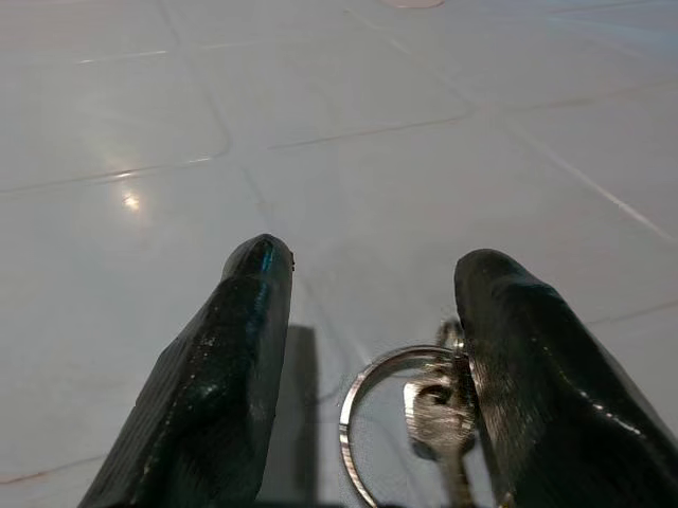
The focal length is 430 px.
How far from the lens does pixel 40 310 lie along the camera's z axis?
127mm

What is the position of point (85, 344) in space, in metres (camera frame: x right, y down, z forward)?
(-0.070, 0.025, 0.119)

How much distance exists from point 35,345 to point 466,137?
182 millimetres

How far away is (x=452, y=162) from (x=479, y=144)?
0.021 m

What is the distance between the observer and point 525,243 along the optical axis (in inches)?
5.85

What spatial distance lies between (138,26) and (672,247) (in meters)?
0.344

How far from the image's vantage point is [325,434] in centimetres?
10.0

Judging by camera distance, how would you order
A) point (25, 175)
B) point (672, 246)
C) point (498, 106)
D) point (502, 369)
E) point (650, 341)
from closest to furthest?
point (502, 369) → point (650, 341) → point (672, 246) → point (25, 175) → point (498, 106)

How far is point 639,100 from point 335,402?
233 mm

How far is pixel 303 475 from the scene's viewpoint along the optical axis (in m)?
0.094

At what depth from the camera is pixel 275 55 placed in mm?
265

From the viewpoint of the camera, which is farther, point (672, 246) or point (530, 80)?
point (530, 80)

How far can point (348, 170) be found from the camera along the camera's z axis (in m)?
0.178

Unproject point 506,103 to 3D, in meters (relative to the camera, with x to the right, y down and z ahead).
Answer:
(0.088, -0.078, 0.222)

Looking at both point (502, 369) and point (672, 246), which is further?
point (672, 246)

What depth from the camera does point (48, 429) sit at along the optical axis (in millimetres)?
102

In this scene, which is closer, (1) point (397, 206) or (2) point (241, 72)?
(1) point (397, 206)

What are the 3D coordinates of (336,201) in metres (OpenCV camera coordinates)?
(-0.001, -0.020, 0.164)

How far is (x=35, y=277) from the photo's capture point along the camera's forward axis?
0.449 feet

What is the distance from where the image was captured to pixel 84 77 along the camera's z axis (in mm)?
246

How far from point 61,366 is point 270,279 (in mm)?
73

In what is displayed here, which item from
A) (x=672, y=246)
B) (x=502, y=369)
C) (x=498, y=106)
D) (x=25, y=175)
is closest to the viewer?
(x=502, y=369)

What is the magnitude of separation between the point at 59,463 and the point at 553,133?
221 mm
